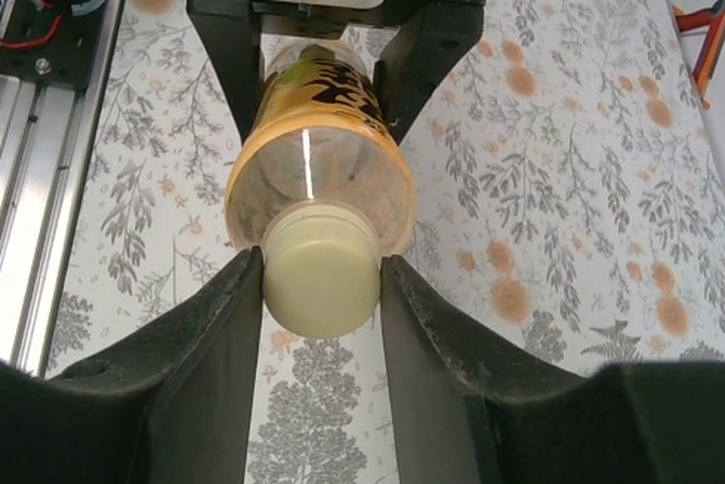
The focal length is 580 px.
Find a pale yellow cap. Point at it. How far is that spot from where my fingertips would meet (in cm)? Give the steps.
Where the fingertips would meet: at (320, 266), depth ≈ 14.9 cm
Pale yellow cap: at (321, 267), depth ≈ 14.0 cm
Forward = object depth − fingertip depth = 14.0 − 14.9 = -0.9 cm
Right of the fingertips ≈ 0.1 cm
Down from the fingertips ≈ -0.1 cm
Total distance = √(forward² + right² + down²) = √((-0.9)² + 0.1² + (-0.1)²) = 0.9 cm
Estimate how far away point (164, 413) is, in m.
0.06
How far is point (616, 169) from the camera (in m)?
0.65
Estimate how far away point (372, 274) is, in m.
0.14
